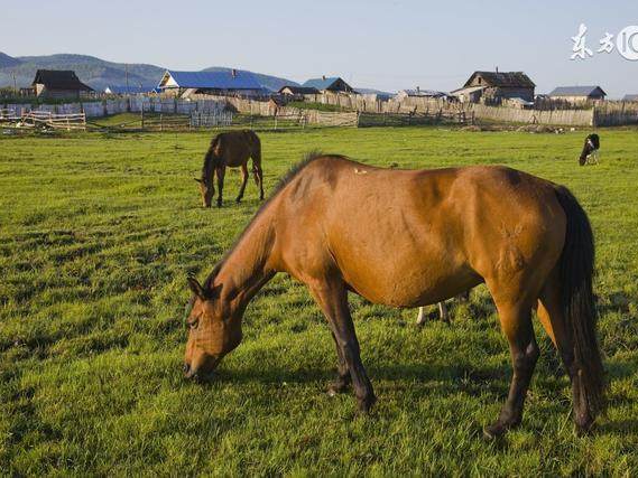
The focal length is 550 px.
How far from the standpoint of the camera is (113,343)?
6199 millimetres

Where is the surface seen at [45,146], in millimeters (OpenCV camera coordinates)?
(-14678, -4993, 29841)

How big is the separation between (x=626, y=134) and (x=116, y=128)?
38.7 meters

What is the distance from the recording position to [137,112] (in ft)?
191

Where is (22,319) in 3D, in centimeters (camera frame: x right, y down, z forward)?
(-355, 97, 668)

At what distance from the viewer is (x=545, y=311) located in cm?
459

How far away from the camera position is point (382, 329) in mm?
6406

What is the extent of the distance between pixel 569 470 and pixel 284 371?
2.62 metres

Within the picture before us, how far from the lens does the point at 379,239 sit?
14.7 ft

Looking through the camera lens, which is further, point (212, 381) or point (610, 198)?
point (610, 198)

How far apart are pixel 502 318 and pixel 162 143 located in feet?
99.3

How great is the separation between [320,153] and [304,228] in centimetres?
90

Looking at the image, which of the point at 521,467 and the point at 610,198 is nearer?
the point at 521,467

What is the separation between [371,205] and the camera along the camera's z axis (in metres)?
4.56

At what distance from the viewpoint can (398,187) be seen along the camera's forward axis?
4.53 m

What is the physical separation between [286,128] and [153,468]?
46373mm

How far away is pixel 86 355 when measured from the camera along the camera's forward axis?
19.3 ft

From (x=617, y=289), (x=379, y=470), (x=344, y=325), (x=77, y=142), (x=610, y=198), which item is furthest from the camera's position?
(x=77, y=142)

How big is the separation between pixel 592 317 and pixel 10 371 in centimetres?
526

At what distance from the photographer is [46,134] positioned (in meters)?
37.2

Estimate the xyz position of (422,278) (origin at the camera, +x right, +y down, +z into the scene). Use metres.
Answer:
(0.81, 0.31, 4.37)

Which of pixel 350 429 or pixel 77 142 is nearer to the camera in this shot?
pixel 350 429

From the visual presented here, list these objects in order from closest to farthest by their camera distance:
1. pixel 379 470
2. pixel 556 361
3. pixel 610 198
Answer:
1. pixel 379 470
2. pixel 556 361
3. pixel 610 198
